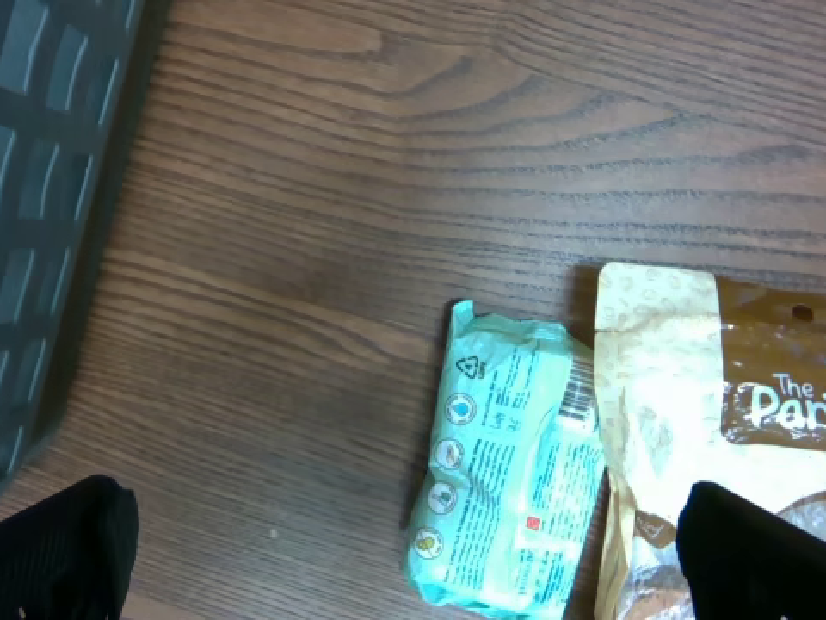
In pixel coordinates with the origin at the top-left and y increasing downward, which has the smaller y value: the brown pouch or the teal packet at (506,502)? Answer: the brown pouch
Which direction should a lid resting on the teal packet at (506,502) be shifted in the image to cover the brown pouch instead, right or left? Answer: right
After a pan to centre the brown pouch that stops halfway, on which side of centre does the brown pouch remain, right or left? Answer: right
